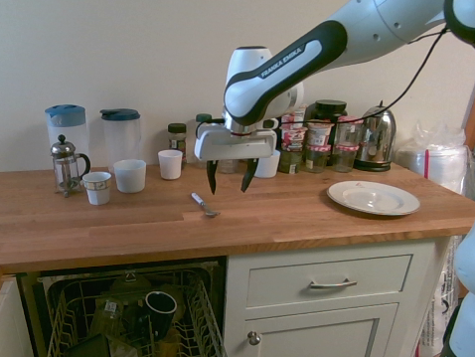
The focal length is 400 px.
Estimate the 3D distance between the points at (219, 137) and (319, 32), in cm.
33.9
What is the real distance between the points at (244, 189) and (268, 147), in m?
0.124
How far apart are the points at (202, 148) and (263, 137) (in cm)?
15.6
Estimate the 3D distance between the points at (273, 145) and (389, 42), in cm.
38.4
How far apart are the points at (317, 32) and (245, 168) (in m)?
0.422
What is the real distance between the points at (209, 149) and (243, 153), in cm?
9.1
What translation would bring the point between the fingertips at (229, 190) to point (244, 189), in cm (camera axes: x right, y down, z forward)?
4.1, -0.2, -0.1
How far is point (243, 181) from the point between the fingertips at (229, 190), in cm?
4.5
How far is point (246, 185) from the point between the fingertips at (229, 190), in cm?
4.7
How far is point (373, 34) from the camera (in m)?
0.604
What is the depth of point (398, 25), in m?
0.576
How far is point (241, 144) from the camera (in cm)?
94.6
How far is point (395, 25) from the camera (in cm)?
57.8
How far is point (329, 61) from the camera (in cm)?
63.9
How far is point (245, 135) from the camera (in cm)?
92.2
